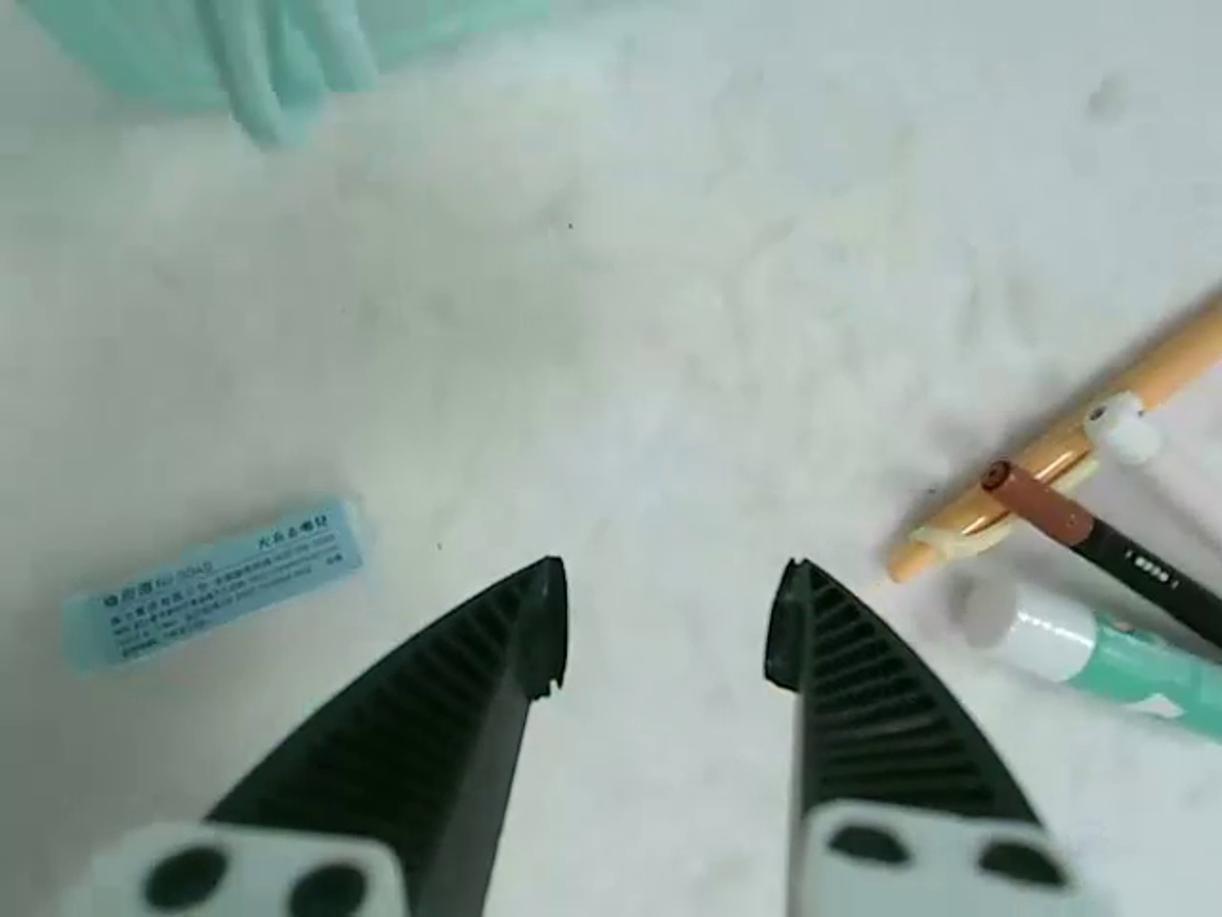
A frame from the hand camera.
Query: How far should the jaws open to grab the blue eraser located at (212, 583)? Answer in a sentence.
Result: Side to side, the width of the blue eraser located at (212, 583) is about 0.017 metres.
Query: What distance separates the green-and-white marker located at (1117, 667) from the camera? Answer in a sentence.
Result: The z-distance from the camera to the green-and-white marker located at (1117, 667) is 0.196 metres.
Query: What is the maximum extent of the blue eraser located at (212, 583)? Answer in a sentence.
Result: The real-world length of the blue eraser located at (212, 583) comes to approximately 0.063 metres.
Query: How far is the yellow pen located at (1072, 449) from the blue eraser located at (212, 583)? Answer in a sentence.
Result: As the crow flies, the yellow pen located at (1072, 449) to the blue eraser located at (212, 583) is 0.198 metres.
